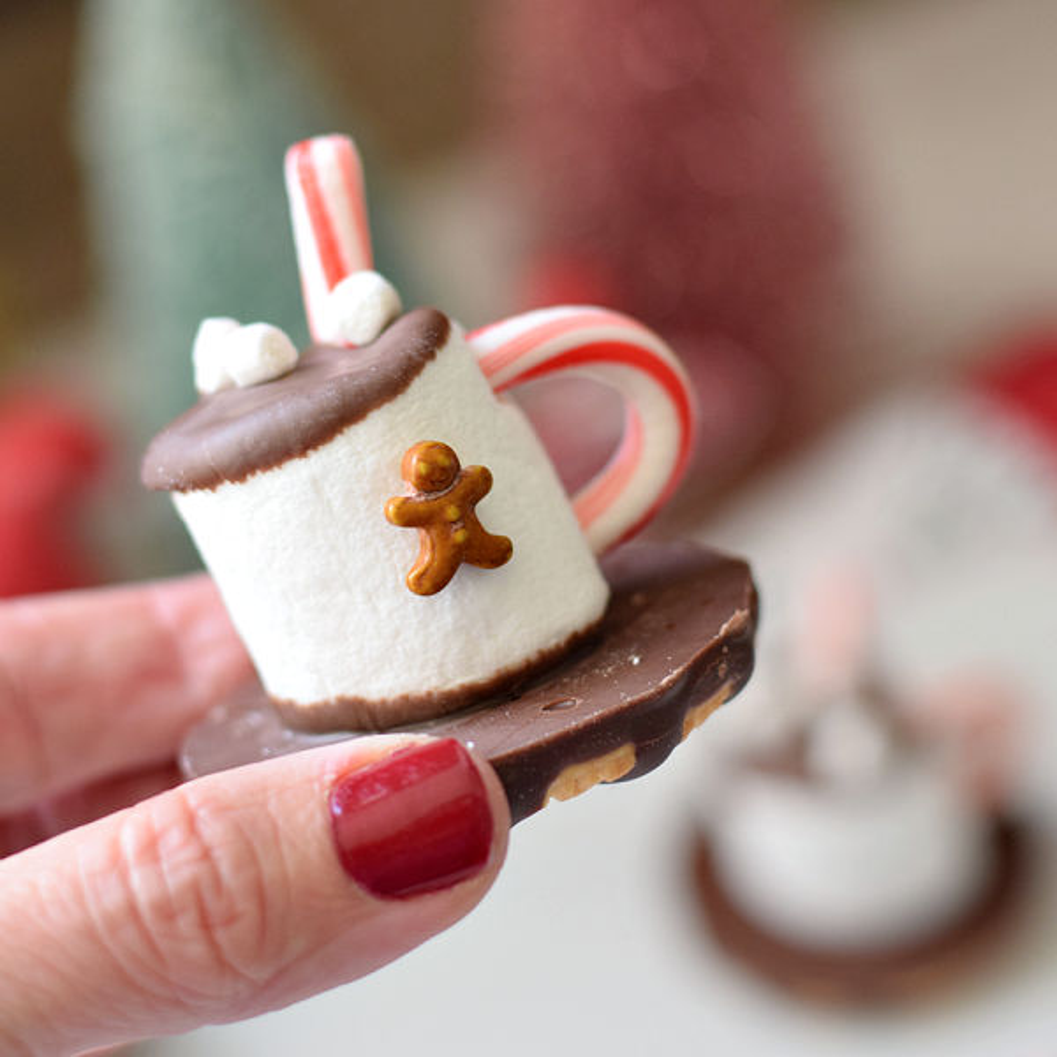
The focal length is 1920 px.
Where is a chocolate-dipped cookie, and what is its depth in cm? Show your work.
Pixel: (585, 691)
Endpoints: (189, 770), (754, 628)
Size in pixels = √((754 - 189)² + (770 - 628)²) = 583 px
Real size ≈ 4.7 cm
Distance from the camera = focal length · real size / size in pixels = 1920 · 4.7 / 583 = 15.5 cm
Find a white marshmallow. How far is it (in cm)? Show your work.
Pixel: (360, 562)
Endpoints: (222, 591), (571, 513)
Size in pixels = √((571 - 222)² + (591 - 513)²) = 358 px
Real size ≈ 2.9 cm
Distance from the camera = focal length · real size / size in pixels = 1920 · 2.9 / 358 = 15.6 cm
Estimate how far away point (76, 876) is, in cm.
14.5
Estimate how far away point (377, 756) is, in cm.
14.7
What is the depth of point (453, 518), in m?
0.153
